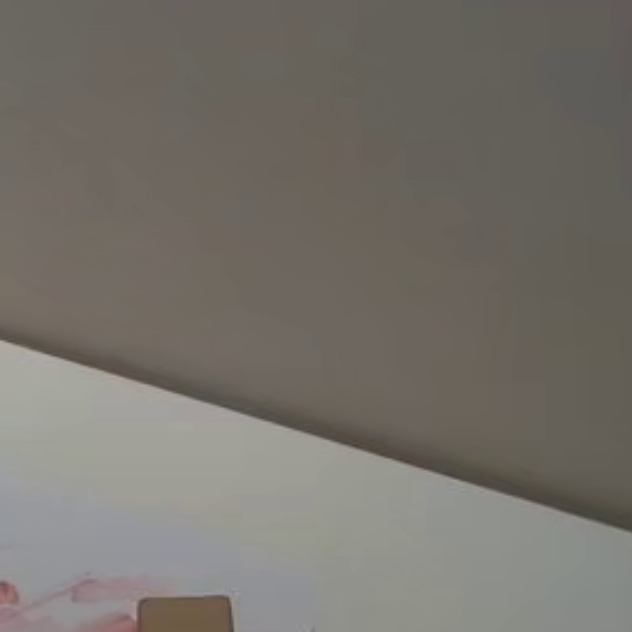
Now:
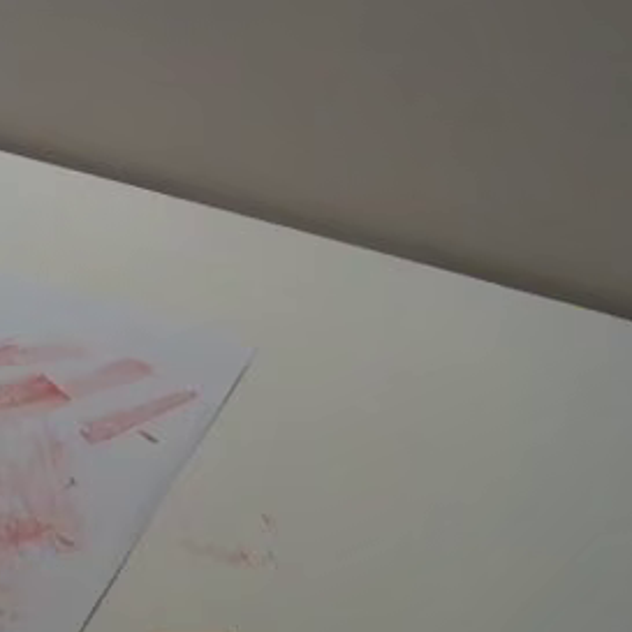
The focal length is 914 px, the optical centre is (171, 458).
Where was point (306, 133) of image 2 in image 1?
[368, 360]
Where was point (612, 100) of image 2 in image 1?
out of view
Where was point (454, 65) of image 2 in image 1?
[512, 310]
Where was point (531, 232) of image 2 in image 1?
[586, 460]
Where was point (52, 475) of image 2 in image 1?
out of view
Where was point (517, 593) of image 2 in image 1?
out of view
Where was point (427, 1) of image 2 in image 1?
[485, 253]
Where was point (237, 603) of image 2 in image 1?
out of view
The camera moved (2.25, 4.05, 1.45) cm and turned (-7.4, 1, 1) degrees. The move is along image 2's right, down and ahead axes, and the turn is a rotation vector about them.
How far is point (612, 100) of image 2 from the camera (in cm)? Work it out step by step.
Match in image 1: out of view, so can't triangulate
Depth by eye ≈ 33.4 cm
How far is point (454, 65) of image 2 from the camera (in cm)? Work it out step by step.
Match in image 1: (512, 310)
Lens distortion: small
With the camera's turn undone = (512, 310) rotated by (7.4, -1, -1) degrees = (500, 181)
Disparity in y = 181 - 65 = 116 px
Pixels from centre = 181 - 458 = -277 px
Depth = (focal length · move down - pixels from centre · move ahead) / disparity = (914 · 4.05 - (-277) · 1.45) / 116 = (3701.7 - (-401.65)) / 116 = 4103.35 / 116 = 35.4 cm
